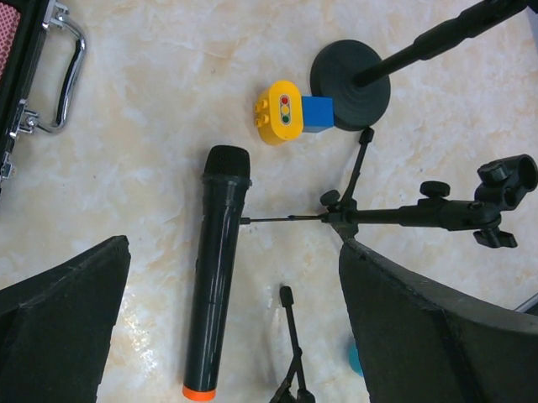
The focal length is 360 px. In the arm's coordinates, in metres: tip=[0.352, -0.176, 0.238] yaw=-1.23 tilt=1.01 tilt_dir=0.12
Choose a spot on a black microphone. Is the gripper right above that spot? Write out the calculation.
Black microphone: pixel (225, 176)
Going straight down, the gripper lands at: (154, 243)
Offset right in the picture ≈ 0.056 m
Offset up in the picture ≈ 0.062 m
Picture right, in the arm's axes = (cos(yaw), sin(yaw)) = (cos(-1.23), sin(-1.23)) = (0.334, -0.942)
Picture up, in the arm's axes = (-sin(yaw), cos(yaw)) = (0.942, 0.334)
Move = offset right × picture right + offset up × picture up = 0.056 × (0.334, -0.942) + 0.062 × (0.942, 0.334) = (0.077, -0.032) m
New position = tip + move = (0.352, -0.176) + (0.077, -0.032) = (0.429, -0.208) m
Length of the move = √(0.077² + (-0.032)²) = 0.083 m
Lined up (within 0.02 m)? 0.083 ≥ 0.02, so no
